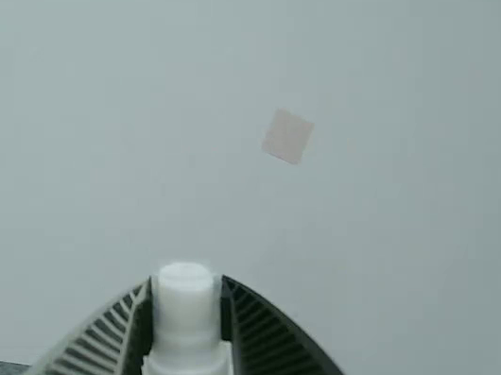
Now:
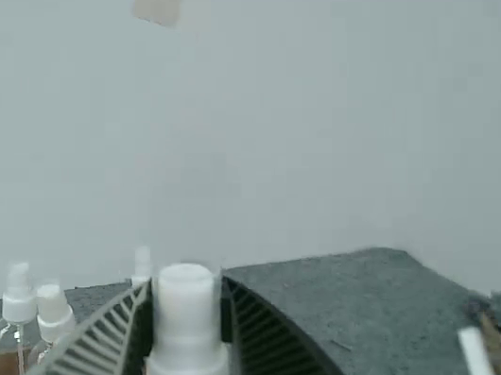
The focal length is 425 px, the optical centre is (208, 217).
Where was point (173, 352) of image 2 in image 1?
moved
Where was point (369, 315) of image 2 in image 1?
out of view
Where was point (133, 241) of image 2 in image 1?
hidden
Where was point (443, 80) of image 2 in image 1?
out of view
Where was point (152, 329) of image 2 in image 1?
on the gripper
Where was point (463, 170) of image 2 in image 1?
out of view
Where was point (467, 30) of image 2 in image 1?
out of view
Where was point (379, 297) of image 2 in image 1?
out of view
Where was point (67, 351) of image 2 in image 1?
on the gripper
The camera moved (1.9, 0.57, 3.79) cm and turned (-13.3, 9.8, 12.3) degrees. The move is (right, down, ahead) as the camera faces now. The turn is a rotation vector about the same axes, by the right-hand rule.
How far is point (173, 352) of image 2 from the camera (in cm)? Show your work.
Match in image 1: it moved, so can't triangulate
Depth by eye ≈ 12.5 cm
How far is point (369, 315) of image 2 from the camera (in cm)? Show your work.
Match in image 1: out of view, so can't triangulate
Depth by eye ≈ 67.8 cm
